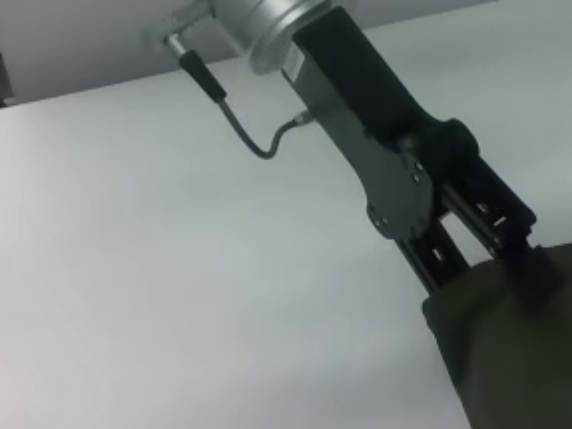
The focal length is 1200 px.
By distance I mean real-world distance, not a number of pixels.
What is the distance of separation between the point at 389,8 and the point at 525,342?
408mm

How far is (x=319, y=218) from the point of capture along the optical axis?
636mm

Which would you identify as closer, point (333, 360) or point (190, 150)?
point (333, 360)

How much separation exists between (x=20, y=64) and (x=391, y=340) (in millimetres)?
443

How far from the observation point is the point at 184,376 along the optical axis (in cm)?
54.7

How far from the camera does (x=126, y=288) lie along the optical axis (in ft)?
2.026

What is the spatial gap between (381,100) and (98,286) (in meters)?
0.219

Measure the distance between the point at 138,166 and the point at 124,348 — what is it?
0.179 metres

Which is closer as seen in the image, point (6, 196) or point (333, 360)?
point (333, 360)

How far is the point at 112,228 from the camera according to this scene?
672 millimetres

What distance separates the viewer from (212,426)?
1.691 feet

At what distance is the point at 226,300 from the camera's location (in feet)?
1.938

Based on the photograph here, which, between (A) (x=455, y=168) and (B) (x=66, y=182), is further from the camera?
(B) (x=66, y=182)

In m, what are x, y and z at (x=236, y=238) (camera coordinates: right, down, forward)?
(-0.026, 0.012, 0.638)

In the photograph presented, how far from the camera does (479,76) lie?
29.21 inches

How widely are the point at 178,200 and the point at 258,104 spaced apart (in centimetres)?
11.5

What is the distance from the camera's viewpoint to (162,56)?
87.1 centimetres

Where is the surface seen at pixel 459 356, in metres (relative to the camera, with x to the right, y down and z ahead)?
(0.072, 0.059, 0.506)

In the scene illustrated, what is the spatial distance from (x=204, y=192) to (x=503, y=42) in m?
0.232

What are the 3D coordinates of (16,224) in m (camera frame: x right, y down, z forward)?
(-0.150, 0.005, 0.698)

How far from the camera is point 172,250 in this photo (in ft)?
2.102
